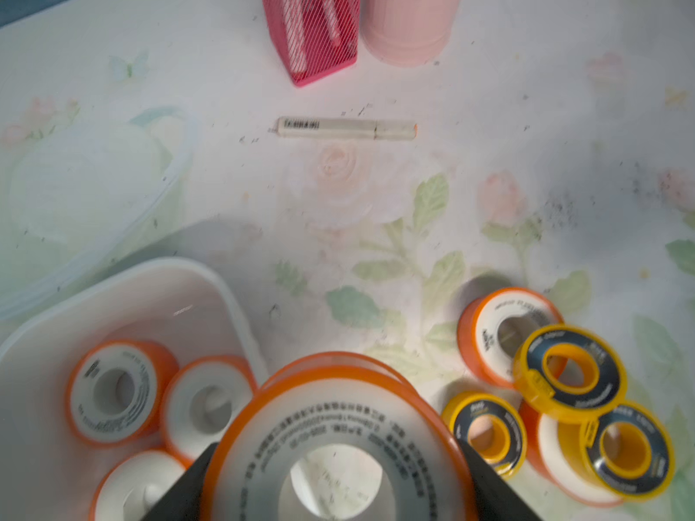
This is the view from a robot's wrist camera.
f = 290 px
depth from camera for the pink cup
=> 255 millimetres
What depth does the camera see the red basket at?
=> 248 millimetres
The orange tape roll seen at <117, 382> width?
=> 71 millimetres
